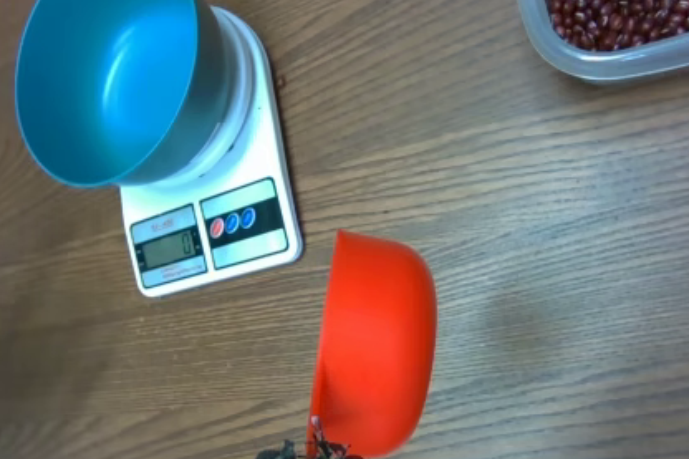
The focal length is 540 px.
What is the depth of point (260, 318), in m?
0.413
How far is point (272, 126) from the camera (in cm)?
39.1
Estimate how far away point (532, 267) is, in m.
0.332
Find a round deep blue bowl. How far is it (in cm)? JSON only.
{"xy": [121, 62], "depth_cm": 42.6}
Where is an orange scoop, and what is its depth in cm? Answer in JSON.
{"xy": [378, 320], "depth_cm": 12.5}
